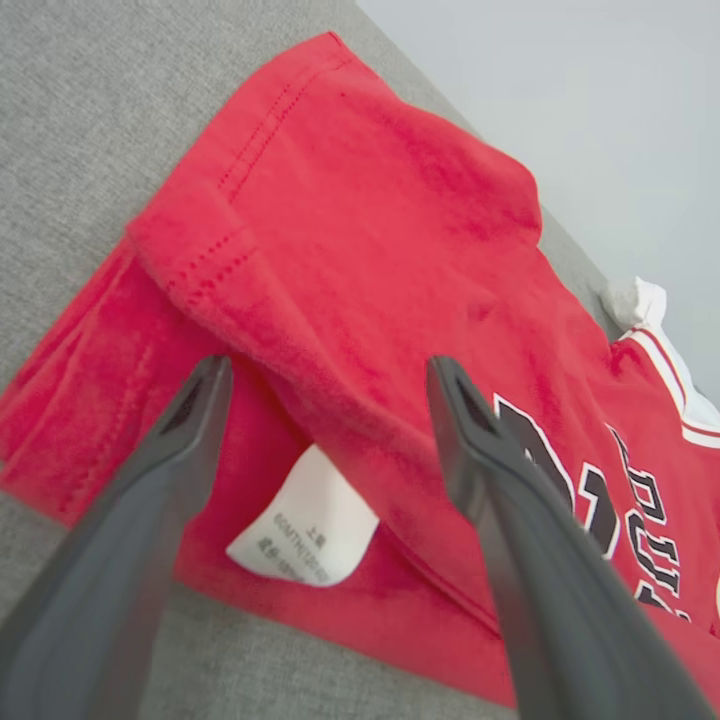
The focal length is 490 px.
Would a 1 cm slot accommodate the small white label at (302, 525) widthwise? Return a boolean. False
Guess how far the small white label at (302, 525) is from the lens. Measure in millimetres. 99 mm.
